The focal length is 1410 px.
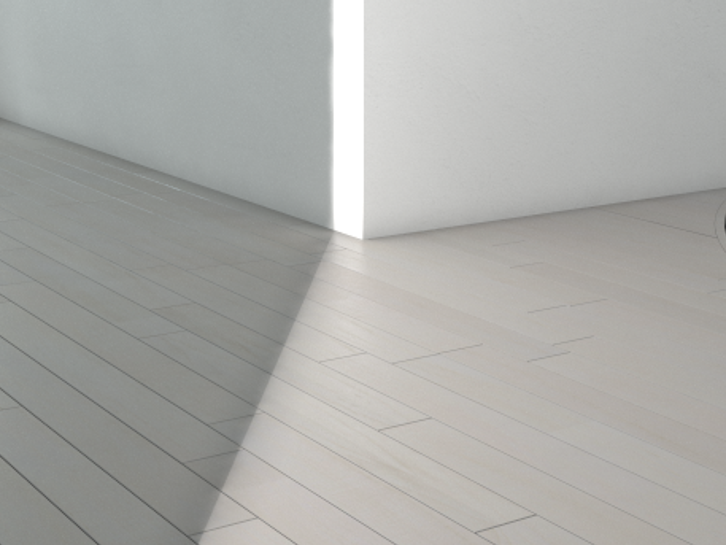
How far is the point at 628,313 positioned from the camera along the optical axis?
3.54 meters

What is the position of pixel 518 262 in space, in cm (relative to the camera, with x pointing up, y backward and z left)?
(3, -405, -45)

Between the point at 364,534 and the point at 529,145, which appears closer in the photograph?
the point at 364,534

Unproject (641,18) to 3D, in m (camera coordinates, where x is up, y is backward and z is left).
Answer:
(0.87, -4.80, -0.95)

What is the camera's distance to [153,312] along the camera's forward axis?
3542mm

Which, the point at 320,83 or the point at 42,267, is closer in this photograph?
the point at 42,267

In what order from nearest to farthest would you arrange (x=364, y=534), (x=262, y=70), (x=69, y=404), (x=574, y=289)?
(x=364, y=534) < (x=69, y=404) < (x=574, y=289) < (x=262, y=70)

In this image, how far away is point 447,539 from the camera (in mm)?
2251

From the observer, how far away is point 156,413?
111 inches

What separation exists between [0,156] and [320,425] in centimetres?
347

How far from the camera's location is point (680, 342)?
10.8 feet

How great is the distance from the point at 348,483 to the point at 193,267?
163cm

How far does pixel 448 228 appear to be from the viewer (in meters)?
4.51

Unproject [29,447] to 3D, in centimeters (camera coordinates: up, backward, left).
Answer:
(-33, -264, 62)

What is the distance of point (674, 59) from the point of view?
16.2 feet

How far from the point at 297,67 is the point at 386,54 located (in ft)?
1.29

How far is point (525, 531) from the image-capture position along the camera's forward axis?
228cm

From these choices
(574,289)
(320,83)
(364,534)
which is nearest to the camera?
(364,534)

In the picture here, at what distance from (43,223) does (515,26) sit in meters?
1.65

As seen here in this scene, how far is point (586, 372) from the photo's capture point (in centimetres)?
308

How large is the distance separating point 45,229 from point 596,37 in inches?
75.5

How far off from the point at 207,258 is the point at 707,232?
1.58 meters

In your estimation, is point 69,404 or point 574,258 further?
point 574,258
